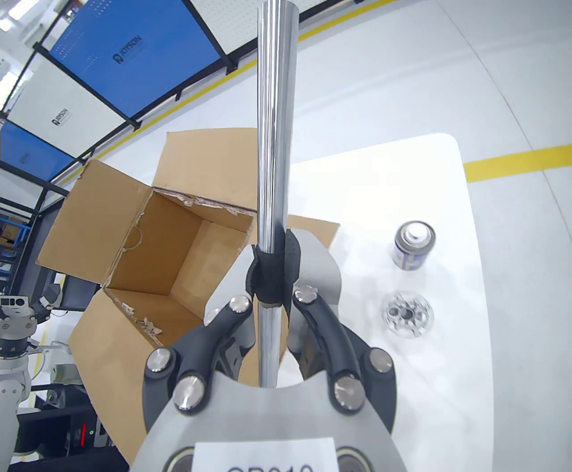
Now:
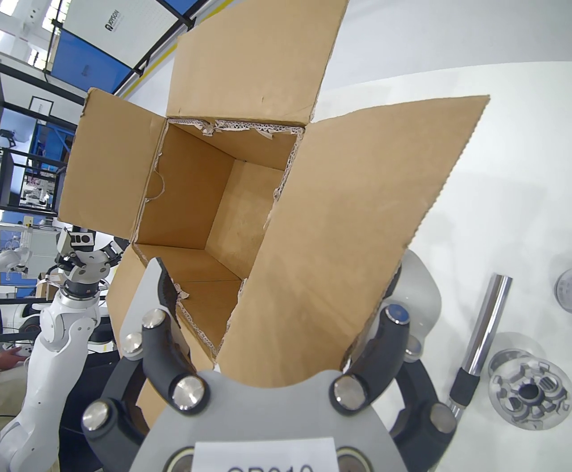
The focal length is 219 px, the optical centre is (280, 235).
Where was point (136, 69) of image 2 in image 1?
[79, 159]
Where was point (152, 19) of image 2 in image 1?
[99, 119]
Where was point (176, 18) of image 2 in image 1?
[123, 120]
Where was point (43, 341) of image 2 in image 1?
out of view
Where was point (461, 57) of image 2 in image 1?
[348, 147]
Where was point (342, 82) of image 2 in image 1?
hidden
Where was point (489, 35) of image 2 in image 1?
[364, 132]
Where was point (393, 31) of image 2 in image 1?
[301, 133]
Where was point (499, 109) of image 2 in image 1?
[349, 173]
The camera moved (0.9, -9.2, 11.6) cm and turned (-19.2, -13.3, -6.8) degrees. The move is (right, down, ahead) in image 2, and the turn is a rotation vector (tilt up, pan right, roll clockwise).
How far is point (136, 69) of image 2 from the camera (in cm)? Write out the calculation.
Match in image 1: (79, 159)
Lens distortion: too large to triangulate
Depth by eye ≈ 257.9 cm
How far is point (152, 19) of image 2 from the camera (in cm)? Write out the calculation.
Match in image 1: (99, 119)
Lens distortion: too large to triangulate
Depth by eye ≈ 199.4 cm
